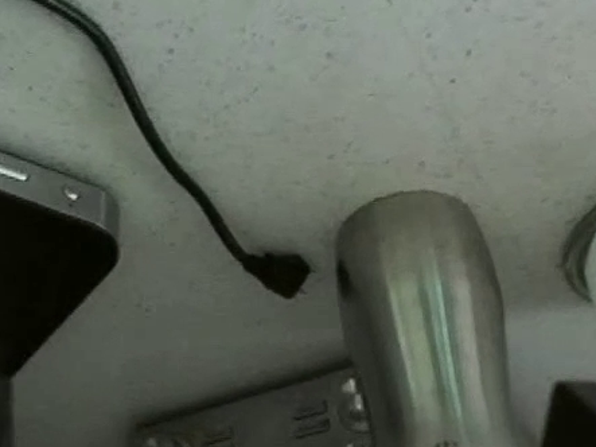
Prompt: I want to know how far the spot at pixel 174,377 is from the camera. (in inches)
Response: Estimated at 27.3in.

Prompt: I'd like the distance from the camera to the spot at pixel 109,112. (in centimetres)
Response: Estimated at 49.2cm.

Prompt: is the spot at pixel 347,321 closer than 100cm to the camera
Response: Yep.

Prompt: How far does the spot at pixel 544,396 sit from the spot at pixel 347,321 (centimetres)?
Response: Roughly 24.9cm.

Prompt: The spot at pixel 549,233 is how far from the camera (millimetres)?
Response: Somewhere near 607mm.

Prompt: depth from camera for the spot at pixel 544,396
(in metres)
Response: 0.760m.

